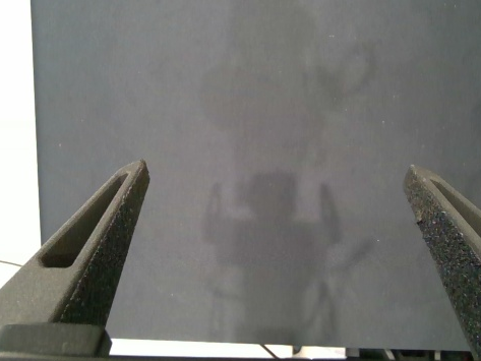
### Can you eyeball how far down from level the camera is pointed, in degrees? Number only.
84

